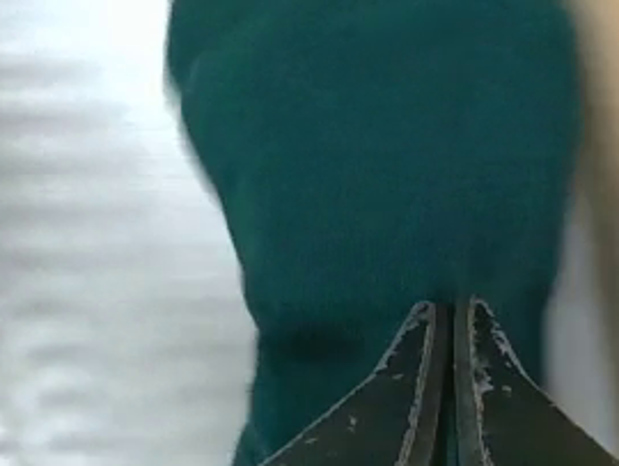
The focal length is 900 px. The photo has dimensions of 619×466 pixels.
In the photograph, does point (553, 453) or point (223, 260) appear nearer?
point (553, 453)

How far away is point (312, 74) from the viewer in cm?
19.1

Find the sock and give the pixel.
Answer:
[372, 99]

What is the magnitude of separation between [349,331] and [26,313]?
6.8cm

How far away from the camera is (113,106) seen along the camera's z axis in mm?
195

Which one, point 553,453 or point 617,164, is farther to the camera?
point 617,164

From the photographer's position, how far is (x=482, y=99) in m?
0.19

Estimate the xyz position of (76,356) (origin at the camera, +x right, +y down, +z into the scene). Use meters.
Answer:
(-0.048, 0.026, 0.203)

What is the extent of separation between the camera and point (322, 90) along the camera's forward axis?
7.52 inches

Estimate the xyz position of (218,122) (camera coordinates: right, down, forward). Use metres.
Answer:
(-0.018, -0.023, 0.193)

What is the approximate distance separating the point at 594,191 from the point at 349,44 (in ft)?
0.21

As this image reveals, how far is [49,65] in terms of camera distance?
0.19m

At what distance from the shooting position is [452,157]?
190mm

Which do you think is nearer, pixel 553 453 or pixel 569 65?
pixel 553 453

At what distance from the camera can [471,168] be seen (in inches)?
7.45

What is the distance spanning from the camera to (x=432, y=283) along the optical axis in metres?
0.19

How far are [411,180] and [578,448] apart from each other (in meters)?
0.11

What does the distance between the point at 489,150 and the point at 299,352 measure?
5.9cm
